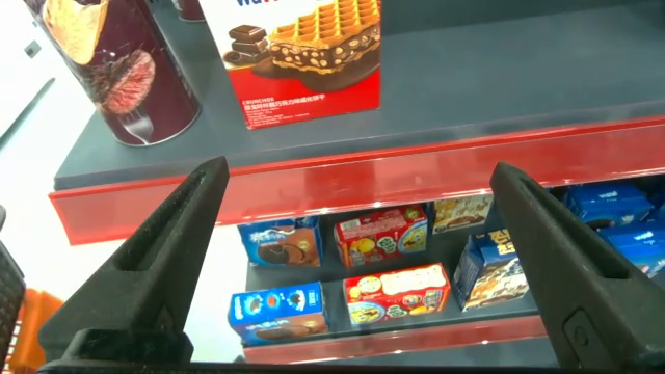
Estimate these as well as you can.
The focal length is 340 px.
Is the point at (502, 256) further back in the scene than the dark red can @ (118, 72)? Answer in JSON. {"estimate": true}
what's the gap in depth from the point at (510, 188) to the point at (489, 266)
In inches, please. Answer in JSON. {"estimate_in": 12.3}
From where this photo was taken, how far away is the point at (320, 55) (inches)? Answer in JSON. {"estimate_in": 7.6}
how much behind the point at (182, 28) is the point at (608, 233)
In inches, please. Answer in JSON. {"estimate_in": 4.5}
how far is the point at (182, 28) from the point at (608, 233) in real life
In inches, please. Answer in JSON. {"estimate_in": 23.1}
